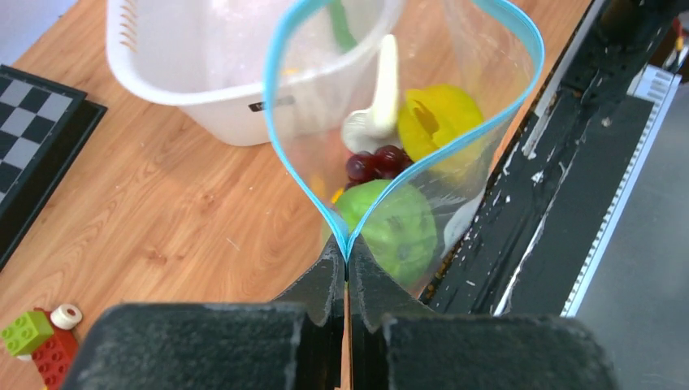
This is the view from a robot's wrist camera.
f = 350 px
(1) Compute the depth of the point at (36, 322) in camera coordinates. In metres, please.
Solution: 0.363 metres.
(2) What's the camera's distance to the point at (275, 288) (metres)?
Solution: 0.390 metres.
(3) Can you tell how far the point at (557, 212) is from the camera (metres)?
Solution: 0.380 metres.
